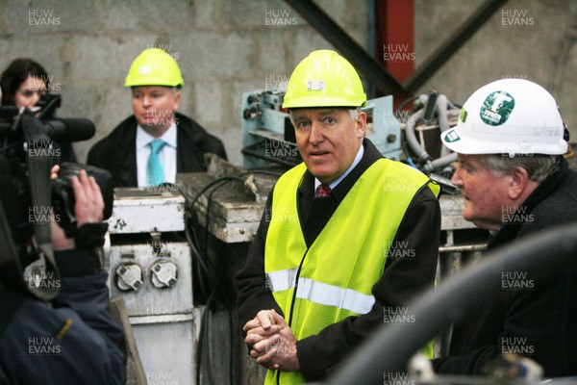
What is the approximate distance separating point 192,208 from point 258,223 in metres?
0.57

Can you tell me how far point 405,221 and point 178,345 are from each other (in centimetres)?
156

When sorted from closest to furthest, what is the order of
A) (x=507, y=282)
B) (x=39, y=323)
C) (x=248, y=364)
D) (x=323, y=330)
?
(x=507, y=282) < (x=39, y=323) < (x=323, y=330) < (x=248, y=364)

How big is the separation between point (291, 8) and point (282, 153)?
3.12 meters

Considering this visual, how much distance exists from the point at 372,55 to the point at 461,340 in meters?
5.59

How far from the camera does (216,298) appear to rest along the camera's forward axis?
4.66m

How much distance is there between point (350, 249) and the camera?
3367 millimetres

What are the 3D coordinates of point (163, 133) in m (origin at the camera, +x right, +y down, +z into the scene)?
(-0.78, -0.37, 5.88)

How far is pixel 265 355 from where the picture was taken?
11.2 ft

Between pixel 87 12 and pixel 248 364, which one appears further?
pixel 87 12

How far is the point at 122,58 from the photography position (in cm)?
768

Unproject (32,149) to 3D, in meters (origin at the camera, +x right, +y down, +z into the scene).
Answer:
(-0.75, -0.12, 2.72)

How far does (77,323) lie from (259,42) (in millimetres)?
5544

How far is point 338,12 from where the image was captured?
8.29m

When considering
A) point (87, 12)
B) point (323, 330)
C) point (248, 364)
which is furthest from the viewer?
point (87, 12)

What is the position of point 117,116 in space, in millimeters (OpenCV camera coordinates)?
(-1411, -624, 7738)

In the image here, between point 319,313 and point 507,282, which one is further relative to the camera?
point 319,313

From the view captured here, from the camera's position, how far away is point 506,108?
308cm

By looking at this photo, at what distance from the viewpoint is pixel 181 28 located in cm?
784

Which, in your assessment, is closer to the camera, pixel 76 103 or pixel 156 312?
pixel 156 312

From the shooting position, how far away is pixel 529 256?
1.45 metres

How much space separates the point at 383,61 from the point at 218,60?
1496 millimetres

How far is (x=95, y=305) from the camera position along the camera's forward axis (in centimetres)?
290
